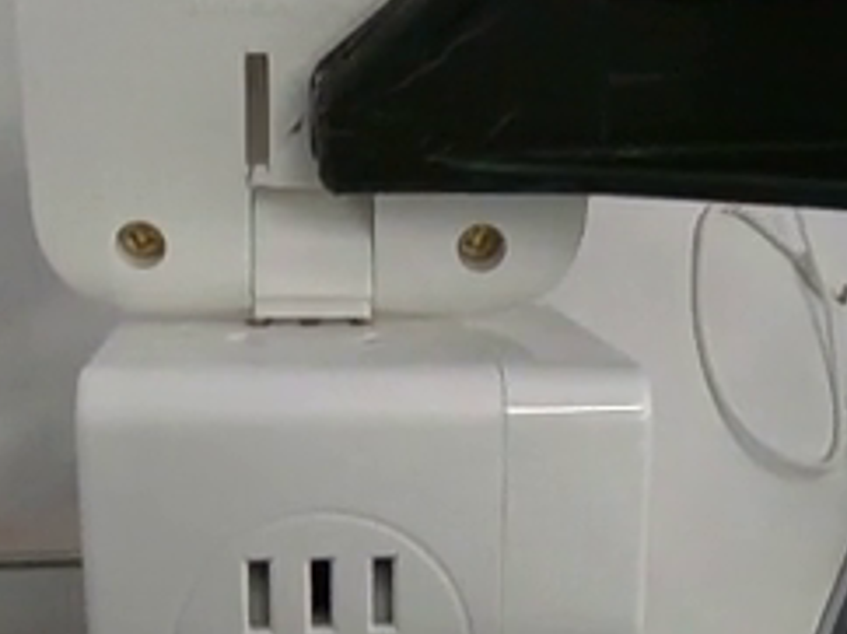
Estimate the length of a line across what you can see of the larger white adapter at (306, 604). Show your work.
Physical span ≈ 5.4 cm
Endpoints: (88, 612), (637, 593)
Span in pixels = √((637 − 88)² + (612 − 593)²) = 549 px
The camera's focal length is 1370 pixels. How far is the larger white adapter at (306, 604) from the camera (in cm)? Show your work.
Depth = focal length × physical span / span in pixels = 1370 × 5.4 / 549 = 13.5 cm
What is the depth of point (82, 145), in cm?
15.2
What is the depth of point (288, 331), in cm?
15.5
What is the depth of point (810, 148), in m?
0.148
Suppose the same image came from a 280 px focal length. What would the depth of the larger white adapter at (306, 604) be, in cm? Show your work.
Depth = focal length × physical span / span in pixels = 280 × 5.4 / 549 = 2.8 cm
